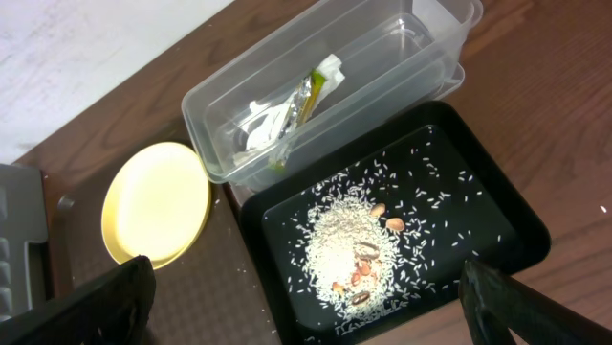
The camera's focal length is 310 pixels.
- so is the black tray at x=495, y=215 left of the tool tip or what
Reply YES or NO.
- NO
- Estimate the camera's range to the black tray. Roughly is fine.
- Approximately 0.31 m
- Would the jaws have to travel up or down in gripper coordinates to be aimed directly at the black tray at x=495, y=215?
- Down
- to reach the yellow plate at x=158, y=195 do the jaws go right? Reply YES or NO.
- NO
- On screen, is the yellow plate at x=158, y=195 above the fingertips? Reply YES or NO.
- YES
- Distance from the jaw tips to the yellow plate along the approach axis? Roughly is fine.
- Approximately 0.33 m
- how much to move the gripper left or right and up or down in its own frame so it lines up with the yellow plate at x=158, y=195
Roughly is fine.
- 0.22 m left and 0.15 m down
